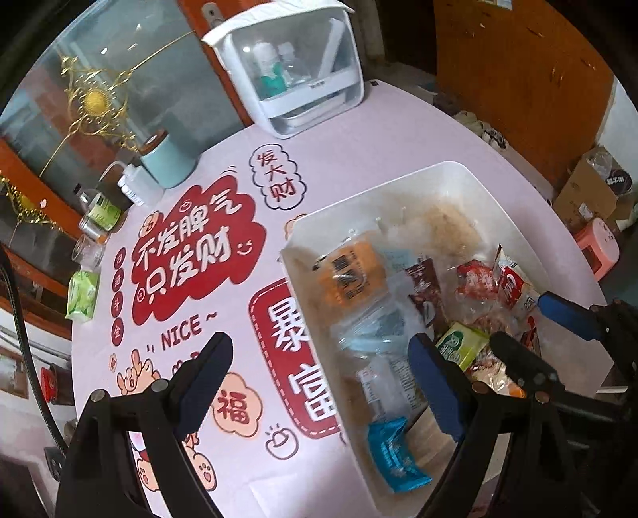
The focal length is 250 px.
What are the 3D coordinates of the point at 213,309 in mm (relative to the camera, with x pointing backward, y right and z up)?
(-345, -156, -59)

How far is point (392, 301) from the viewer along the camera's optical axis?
0.716ft

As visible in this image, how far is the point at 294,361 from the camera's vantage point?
0.287 metres

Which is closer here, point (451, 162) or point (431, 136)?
point (451, 162)

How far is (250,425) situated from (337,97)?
0.623m

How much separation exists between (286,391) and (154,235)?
448 millimetres

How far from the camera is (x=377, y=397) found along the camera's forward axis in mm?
199

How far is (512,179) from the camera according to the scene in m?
0.313

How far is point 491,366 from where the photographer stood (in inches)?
6.79

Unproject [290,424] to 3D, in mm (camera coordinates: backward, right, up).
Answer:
(-253, -32, -186)

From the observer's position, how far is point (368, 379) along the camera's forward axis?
21.5 cm

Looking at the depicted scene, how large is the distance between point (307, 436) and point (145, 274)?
433 millimetres

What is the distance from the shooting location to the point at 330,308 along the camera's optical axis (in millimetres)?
244

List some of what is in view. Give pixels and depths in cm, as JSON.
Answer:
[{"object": "orange pack", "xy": [351, 271], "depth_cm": 25.2}, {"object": "blue pack", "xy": [392, 452], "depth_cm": 15.4}, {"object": "white bin", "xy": [464, 187], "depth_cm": 25.8}]

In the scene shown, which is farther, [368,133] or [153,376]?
[368,133]

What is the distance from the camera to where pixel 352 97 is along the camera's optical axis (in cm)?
46.5

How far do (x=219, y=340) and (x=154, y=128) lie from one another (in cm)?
68.3

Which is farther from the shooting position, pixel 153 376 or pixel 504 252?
pixel 153 376
